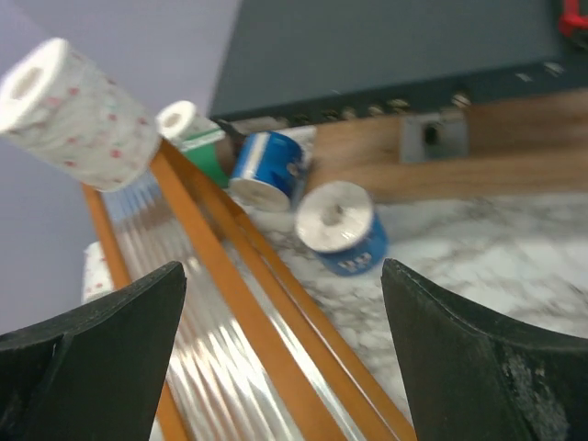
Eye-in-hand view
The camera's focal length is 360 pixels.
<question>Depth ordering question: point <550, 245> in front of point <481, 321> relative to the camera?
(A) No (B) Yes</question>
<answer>A</answer>
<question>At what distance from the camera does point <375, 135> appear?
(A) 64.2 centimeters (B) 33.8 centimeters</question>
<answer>A</answer>
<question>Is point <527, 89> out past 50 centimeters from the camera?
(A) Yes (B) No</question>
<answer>B</answer>
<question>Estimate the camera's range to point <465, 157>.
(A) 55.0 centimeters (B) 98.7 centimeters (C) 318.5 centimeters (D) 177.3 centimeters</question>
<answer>A</answer>
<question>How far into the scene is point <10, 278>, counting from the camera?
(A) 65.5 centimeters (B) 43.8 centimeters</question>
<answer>A</answer>
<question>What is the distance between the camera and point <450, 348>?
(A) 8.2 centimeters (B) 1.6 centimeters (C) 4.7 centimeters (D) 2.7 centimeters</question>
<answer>A</answer>
